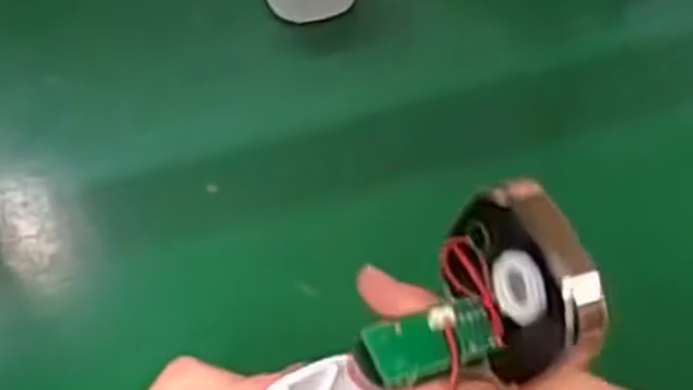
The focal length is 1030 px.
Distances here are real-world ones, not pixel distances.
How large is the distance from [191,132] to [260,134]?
4.5 centimetres

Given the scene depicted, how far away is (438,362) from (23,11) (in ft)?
1.45

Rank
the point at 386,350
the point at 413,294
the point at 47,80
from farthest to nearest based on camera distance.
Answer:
the point at 47,80, the point at 413,294, the point at 386,350

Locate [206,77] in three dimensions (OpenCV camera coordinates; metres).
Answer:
(-0.090, -0.076, 0.657)

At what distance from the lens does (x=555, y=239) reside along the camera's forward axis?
271mm

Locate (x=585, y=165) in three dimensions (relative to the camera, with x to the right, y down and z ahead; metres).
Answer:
(0.154, -0.019, 0.675)

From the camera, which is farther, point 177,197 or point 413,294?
point 177,197

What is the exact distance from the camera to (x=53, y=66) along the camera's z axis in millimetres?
644

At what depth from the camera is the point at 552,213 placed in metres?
0.27

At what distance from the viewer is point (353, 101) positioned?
26.59 inches

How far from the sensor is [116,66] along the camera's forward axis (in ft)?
2.13

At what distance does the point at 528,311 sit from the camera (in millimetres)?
287

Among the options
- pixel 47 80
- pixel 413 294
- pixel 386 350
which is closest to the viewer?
pixel 386 350

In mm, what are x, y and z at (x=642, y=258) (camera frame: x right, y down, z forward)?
(182, 40, 648)

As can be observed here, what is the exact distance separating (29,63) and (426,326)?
429 mm

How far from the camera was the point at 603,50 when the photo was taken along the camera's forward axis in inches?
27.04

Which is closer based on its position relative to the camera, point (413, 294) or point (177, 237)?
point (413, 294)

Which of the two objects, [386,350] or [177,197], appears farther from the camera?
[177,197]

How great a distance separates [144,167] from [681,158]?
33.7 cm

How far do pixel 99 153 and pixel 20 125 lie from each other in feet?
0.17

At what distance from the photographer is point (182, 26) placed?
0.65 meters

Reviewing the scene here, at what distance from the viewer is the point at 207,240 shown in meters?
0.67
